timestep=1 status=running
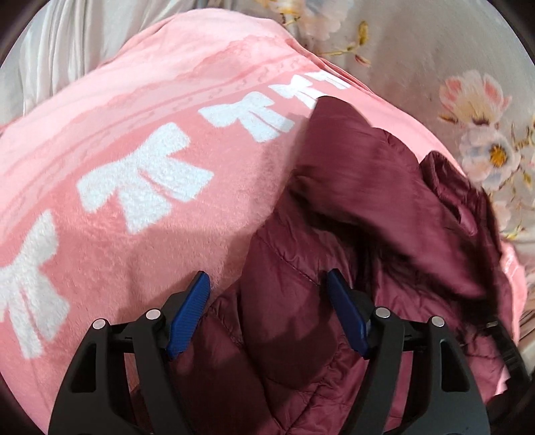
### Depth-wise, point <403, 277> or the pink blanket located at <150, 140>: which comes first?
Point <403, 277>

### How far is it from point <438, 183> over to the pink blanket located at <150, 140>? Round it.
0.36 m

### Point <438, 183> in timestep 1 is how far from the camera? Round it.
0.22 m

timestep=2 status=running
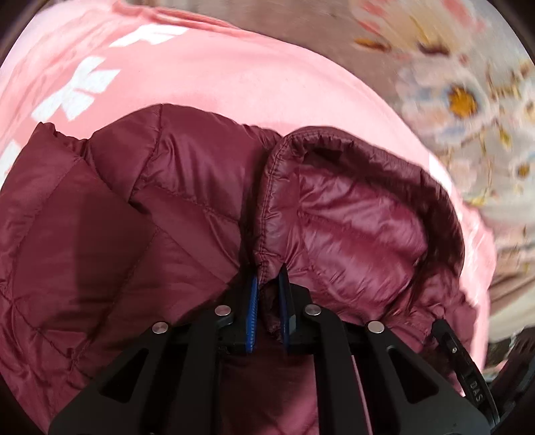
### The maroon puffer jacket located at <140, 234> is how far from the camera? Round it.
0.09 m

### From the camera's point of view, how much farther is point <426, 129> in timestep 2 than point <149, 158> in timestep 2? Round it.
0.19 m

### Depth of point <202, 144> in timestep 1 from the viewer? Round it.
0.18 m

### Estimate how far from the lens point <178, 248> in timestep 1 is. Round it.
0.12 m

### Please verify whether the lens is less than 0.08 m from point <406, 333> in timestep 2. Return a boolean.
False

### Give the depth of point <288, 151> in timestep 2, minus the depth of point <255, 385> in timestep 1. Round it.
0.04 m

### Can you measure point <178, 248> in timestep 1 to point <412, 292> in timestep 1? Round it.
0.17 m

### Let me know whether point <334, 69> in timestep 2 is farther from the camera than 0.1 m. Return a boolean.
True

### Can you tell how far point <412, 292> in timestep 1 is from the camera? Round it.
0.12 m

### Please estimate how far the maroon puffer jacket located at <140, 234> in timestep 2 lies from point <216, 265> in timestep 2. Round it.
0.04 m

